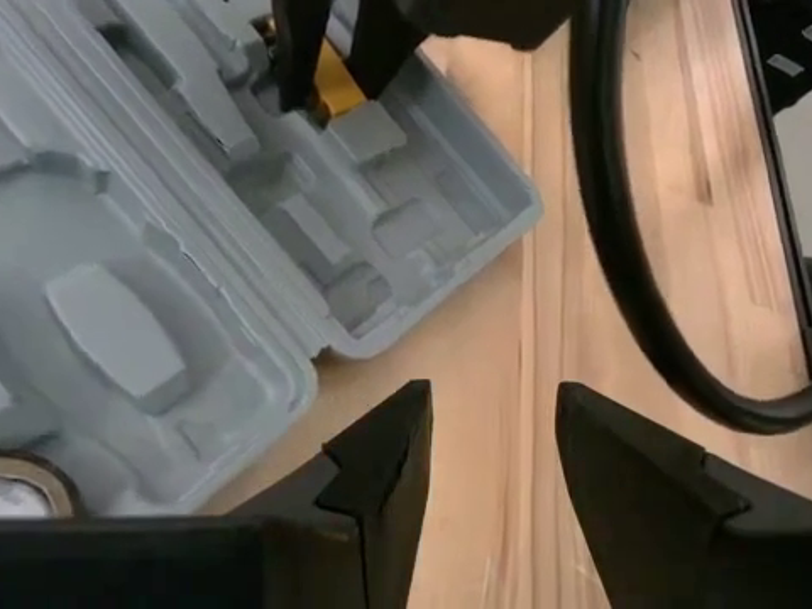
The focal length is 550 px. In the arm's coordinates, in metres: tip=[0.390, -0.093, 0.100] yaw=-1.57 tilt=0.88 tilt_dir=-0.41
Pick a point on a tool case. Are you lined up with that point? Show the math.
Tool case: pixel (173, 237)
Where the gripper would land if lowered straight down: (505, 405)
Error right in the picture: about -0.072 m
Error up in the picture: about 0.066 m
Picture right, in the arm's axes = (cos(yaw), sin(yaw)) = (cos(-1.57), sin(-1.57)) = (0.001, -1.000)
Picture up, in the arm's axes = (-sin(yaw), cos(yaw)) = (1.000, 0.001)
Move = error right * picture right + error up * picture up = -0.072 * (0.001, -1.000) + 0.066 * (1.000, 0.001) = (0.066, 0.072) m
Target = tip + move = (0.390, -0.093) + (0.066, 0.072) = (0.456, -0.021) m
Distance to move = sqrt(0.066^2 + 0.072^2) = 0.098 m
Lined up (within 0.02 m)? 0.098 >= 0.02, so no
